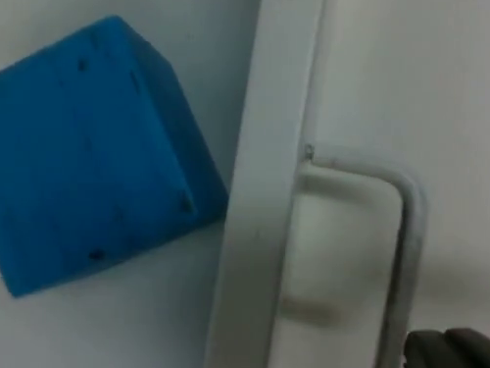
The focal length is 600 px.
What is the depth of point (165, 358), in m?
0.19
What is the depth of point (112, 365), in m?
0.20
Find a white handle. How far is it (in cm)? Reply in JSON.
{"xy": [404, 258], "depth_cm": 16.8}
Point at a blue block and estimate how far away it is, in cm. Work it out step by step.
Position in the image: (76, 199)
Edges: (38, 51), (125, 259)
Apparent span = √((125 - 38)² + (259 - 51)²) = 225 px
Physical span ≈ 5.5 cm
Distance = focal length · physical span / apparent span = 600 · 5.5 / 225 = 14.7 cm
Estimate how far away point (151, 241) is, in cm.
14.1
